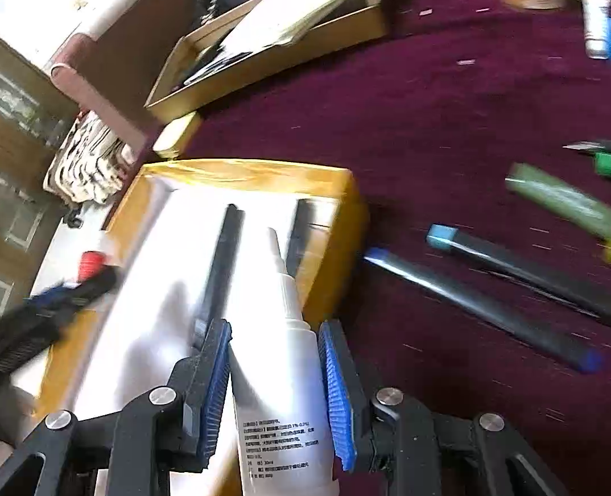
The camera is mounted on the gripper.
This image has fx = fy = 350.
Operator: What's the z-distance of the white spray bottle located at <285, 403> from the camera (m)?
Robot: 0.096 m
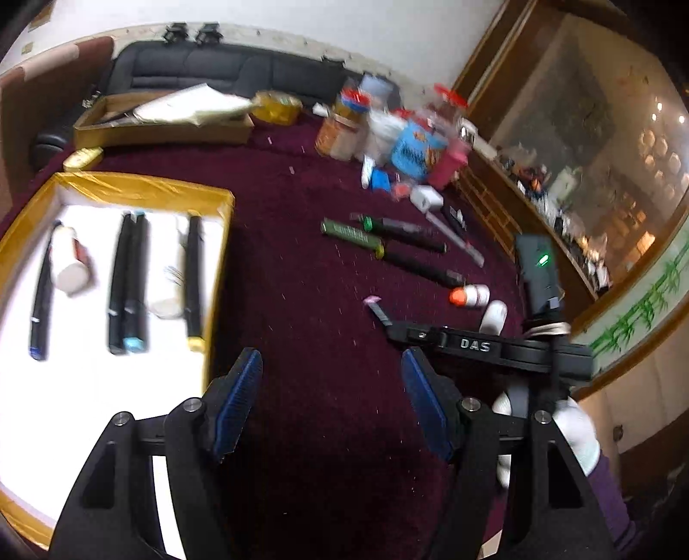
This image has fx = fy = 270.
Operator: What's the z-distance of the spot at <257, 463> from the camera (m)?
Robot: 0.141 m
